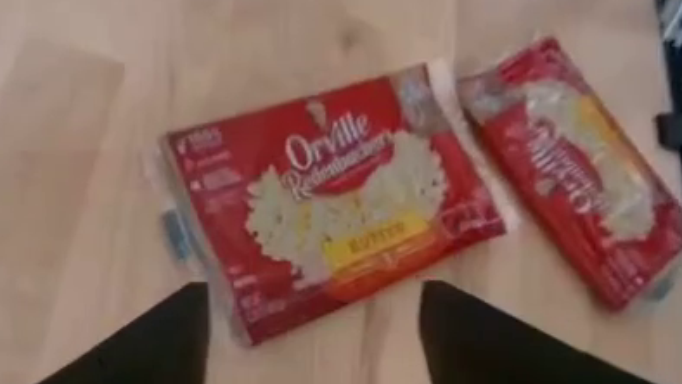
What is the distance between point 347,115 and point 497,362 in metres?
0.227

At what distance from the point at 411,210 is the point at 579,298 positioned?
0.119m

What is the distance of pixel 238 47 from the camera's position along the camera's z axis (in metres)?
0.300

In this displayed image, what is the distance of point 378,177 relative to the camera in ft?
0.956

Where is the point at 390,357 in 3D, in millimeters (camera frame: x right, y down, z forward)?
(23, 79, 269)

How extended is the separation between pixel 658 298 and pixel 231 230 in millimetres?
265

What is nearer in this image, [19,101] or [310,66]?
[19,101]

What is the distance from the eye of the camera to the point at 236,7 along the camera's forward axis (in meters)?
0.309

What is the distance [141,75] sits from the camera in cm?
26.9

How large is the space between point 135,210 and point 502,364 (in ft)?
0.660

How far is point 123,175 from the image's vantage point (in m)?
0.246

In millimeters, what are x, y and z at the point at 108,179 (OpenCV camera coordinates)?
(-105, -6, 242)

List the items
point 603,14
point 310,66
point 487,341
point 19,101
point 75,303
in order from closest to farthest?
point 487,341 → point 75,303 → point 19,101 → point 310,66 → point 603,14

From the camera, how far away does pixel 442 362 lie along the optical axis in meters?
0.097

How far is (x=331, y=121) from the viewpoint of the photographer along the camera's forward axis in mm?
291

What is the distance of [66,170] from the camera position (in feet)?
0.773

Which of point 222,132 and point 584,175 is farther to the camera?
point 584,175

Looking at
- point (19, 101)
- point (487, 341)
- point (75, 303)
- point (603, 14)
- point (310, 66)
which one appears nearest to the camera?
point (487, 341)

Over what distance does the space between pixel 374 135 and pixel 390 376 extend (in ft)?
0.398

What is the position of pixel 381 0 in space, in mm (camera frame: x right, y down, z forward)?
(24, -118, 358)

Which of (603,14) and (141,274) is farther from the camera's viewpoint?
(603,14)

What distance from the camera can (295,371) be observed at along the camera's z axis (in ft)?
0.811

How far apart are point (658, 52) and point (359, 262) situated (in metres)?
0.333
